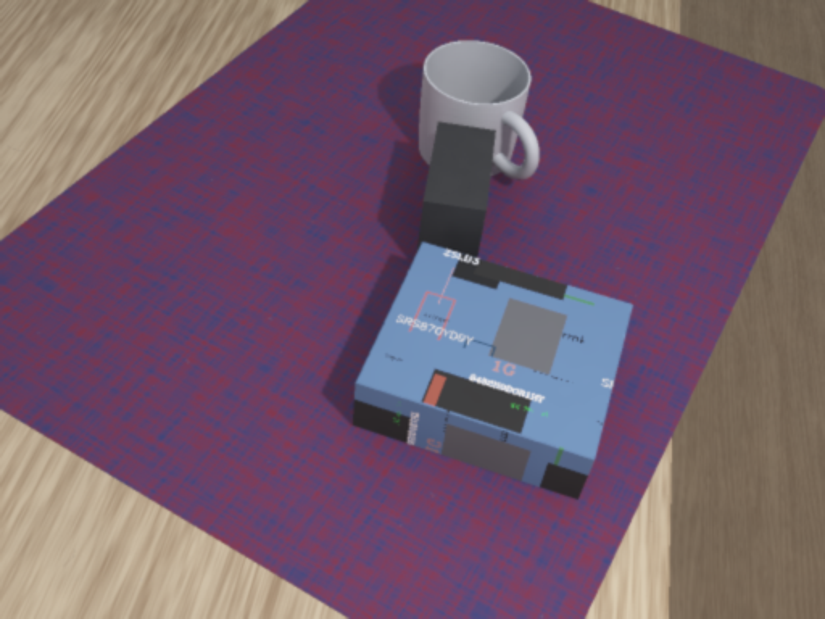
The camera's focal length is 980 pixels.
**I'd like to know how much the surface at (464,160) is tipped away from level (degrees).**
approximately 0 degrees

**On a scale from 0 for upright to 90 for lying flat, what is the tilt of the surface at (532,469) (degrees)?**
approximately 0 degrees

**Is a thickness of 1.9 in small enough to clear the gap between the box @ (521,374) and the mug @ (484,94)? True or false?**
true

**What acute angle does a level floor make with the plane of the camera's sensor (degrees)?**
approximately 41 degrees

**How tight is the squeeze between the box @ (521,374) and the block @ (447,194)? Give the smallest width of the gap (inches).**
approximately 0.6 in

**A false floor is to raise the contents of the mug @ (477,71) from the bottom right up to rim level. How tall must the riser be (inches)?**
approximately 2.6 in

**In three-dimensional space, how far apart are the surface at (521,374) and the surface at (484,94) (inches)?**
approximately 10.8 in

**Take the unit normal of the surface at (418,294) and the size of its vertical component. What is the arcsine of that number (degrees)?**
approximately 90 degrees

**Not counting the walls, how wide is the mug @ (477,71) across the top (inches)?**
approximately 2.8 in

